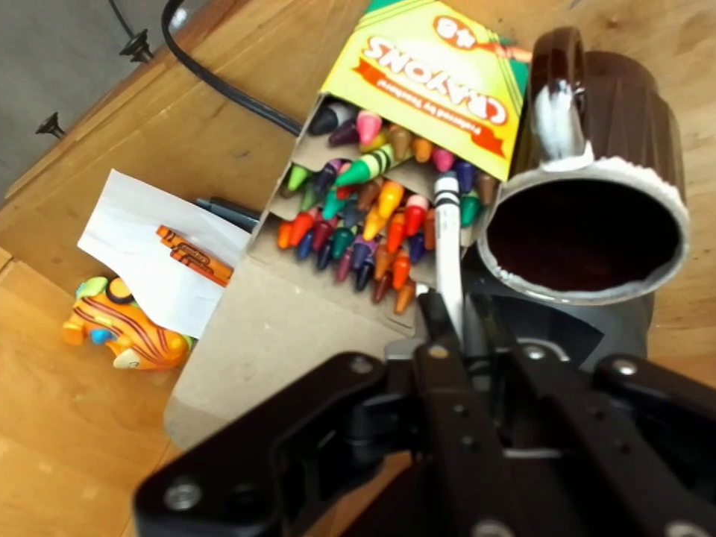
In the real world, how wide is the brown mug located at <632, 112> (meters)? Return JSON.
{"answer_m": 0.059}
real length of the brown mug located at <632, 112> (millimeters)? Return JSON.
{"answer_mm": 102}
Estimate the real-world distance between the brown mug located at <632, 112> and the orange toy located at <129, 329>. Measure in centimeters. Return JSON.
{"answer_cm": 47.1}
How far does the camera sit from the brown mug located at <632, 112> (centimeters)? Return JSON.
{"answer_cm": 19.7}
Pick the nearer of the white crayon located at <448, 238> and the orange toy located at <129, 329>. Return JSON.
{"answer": "white crayon"}
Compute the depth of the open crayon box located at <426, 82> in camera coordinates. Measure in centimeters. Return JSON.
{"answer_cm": 20.6}
